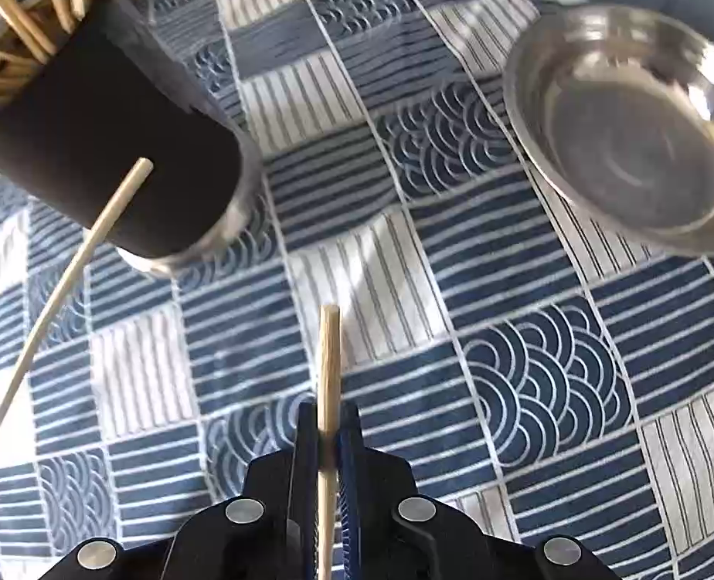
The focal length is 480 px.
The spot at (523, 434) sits 0.210 m from the camera.
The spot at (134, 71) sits 0.179 m from the camera.
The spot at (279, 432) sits 0.237 m from the camera.
